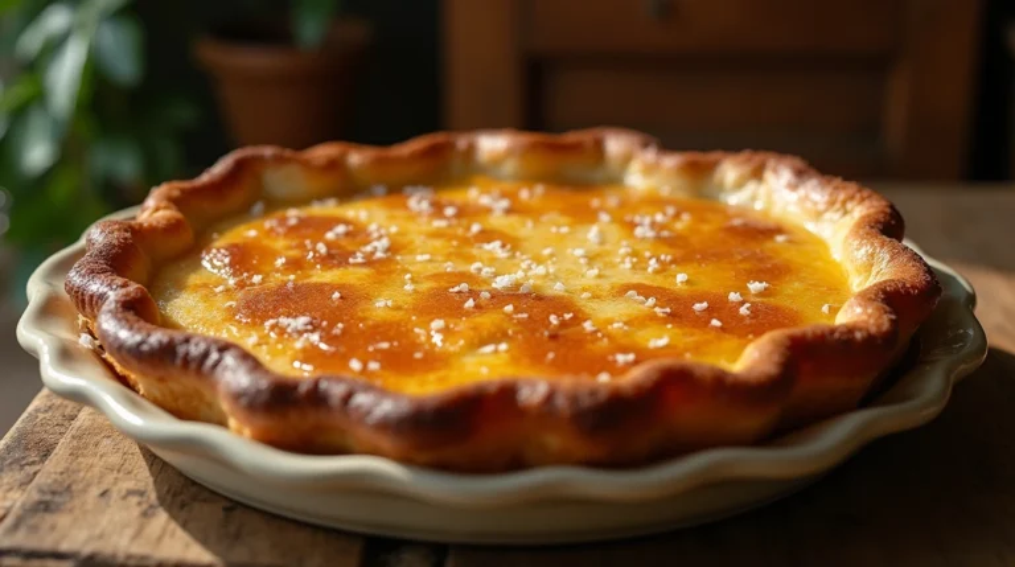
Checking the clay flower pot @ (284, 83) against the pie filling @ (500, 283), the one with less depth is the pie filling.
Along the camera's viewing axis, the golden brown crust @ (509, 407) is 50.7 cm out.
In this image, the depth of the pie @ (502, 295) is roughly 60.1 cm.
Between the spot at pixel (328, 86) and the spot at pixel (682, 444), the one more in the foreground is the spot at pixel (682, 444).
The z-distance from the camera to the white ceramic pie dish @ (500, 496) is 49.1 cm.
